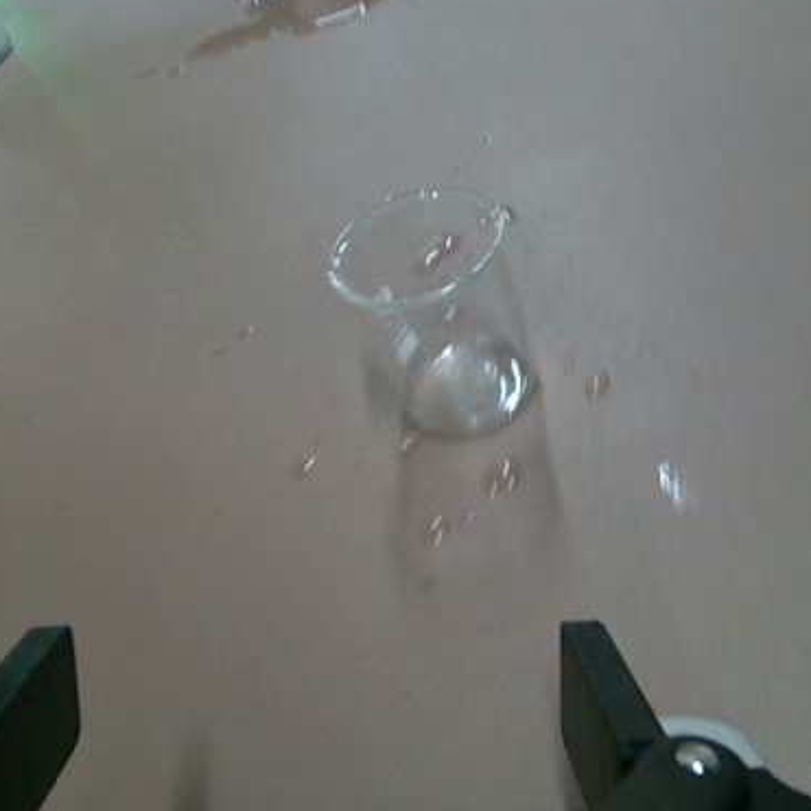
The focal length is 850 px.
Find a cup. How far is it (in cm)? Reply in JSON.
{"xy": [418, 263], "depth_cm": 32.6}
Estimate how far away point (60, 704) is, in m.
0.142
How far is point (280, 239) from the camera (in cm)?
36.7
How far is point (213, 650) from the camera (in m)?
0.237
